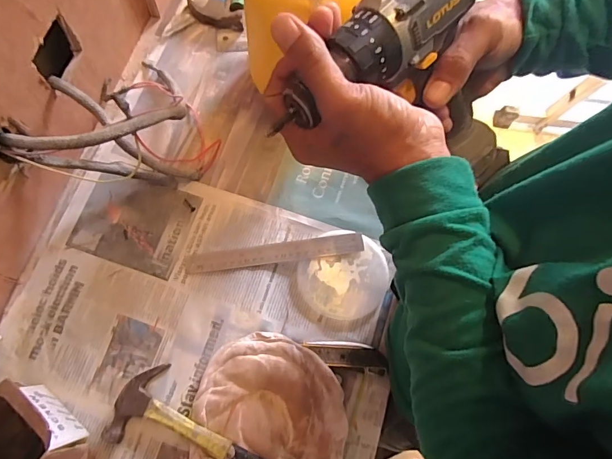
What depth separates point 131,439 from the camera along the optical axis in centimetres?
46.3

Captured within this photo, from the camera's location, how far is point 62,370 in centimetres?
48.3

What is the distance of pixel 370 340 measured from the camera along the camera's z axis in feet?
1.73

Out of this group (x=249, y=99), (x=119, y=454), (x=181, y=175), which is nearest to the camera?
(x=119, y=454)

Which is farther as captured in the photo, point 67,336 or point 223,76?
point 223,76

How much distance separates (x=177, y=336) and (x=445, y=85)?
41.1 cm

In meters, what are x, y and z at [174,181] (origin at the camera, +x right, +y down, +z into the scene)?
(-0.188, -0.067, 0.573)

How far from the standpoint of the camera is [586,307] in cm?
20.3

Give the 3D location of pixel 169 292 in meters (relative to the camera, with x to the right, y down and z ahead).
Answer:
(-0.183, 0.085, 0.529)

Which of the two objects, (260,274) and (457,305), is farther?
(260,274)

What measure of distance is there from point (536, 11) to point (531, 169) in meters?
0.14

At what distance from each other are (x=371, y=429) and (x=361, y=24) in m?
0.43

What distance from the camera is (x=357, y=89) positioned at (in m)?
0.27

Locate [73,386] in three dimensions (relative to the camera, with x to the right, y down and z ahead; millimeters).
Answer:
(-292, 197, 480)

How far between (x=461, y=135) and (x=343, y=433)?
13.71 inches

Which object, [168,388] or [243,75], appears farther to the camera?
[243,75]

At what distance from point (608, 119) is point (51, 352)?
1.947 ft

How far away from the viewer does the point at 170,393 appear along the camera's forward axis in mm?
487

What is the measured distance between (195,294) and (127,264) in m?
0.10

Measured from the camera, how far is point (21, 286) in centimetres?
51.4

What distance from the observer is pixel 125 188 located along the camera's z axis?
563 mm

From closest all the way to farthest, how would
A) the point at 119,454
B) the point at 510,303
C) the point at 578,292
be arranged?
the point at 578,292 → the point at 510,303 → the point at 119,454

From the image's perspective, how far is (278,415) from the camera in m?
0.48
